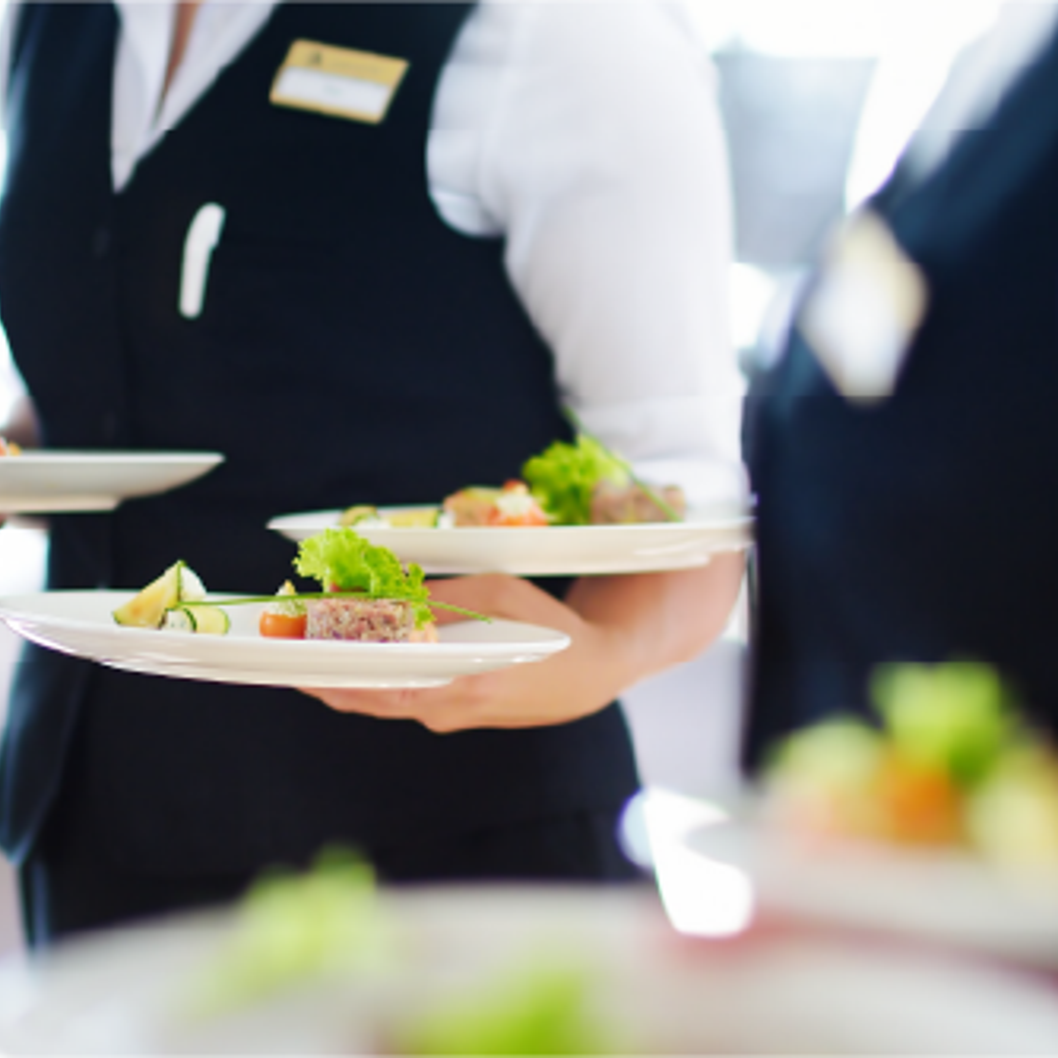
In this picture, how far from the camera is the name badge near (863, 308)?
About 554 millimeters.
